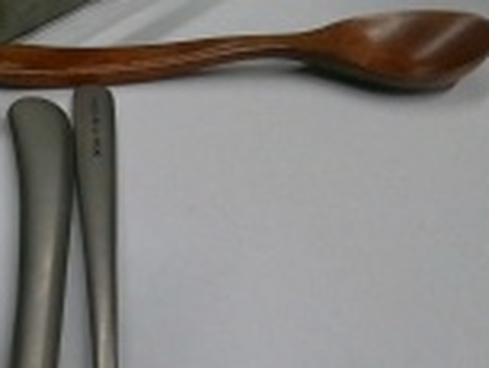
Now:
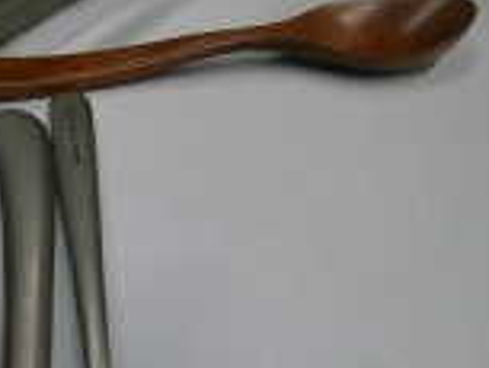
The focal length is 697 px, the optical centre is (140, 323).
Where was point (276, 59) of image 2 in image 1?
[299, 68]
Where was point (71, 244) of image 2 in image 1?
[86, 235]
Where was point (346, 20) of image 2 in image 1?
[371, 36]
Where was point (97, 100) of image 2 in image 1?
[120, 95]
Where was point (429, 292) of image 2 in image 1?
[433, 309]
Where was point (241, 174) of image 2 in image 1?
[256, 179]
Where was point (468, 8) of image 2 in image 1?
out of view
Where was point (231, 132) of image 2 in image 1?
[250, 137]
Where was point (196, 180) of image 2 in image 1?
[212, 182]
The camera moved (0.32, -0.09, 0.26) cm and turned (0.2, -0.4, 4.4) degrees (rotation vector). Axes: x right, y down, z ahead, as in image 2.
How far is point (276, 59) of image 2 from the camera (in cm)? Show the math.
In image 1: (299, 68)
Lens distortion: small
With the camera's turn undone = (299, 68) rotated by (-0.2, 0.4, -4.4) degrees = (284, 59)
Parallax in x = 284 - 276 = 8 px, too small to triangulate
Depth by eye: about 24.9 cm
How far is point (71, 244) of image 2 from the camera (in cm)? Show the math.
In image 1: (86, 235)
Lens distortion: small
With the camera's turn undone = (86, 235) rotated by (-0.2, 0.4, -4.4) degrees = (84, 242)
Parallax in x = 84 - 71 = 13 px
Pixels from centre = 84 - 140 = -56 px
Depth = (focal length * move right - pixels from centre * move ahead) / parallax = (697 * 0.32 - (-56) * 0.26) / 13 = (223.04 - (-14.56)) / 13 = 237.6 / 13 = 18.3 cm
